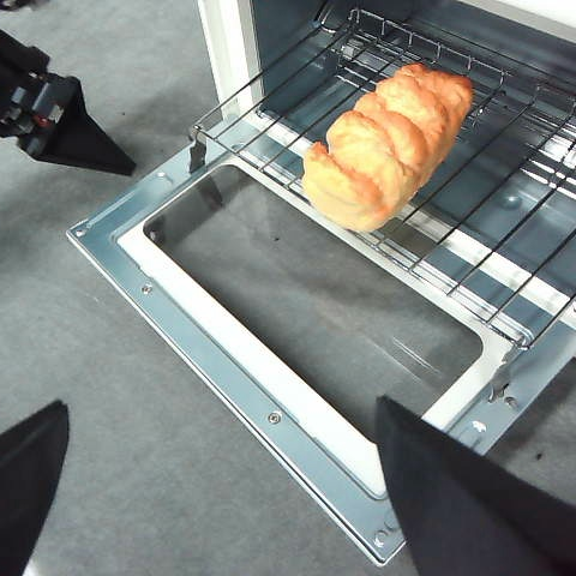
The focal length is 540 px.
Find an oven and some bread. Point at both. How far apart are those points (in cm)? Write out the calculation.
Oven: pixel (449, 311), depth ≈ 32.1 cm
Bread: pixel (388, 143), depth ≈ 28.0 cm
Offset across the image ≈ 10.1 cm
Depth offset = 32.1 - 28.0 = 4.1 cm
Distance = √(offset across the image² + depth offset²) = √(10.1² + 4.1²) = 10.9 cm
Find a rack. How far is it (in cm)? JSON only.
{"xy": [497, 231], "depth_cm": 35.4}
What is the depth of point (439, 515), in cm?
9.2
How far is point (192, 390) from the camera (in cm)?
35.4
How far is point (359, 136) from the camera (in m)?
0.284
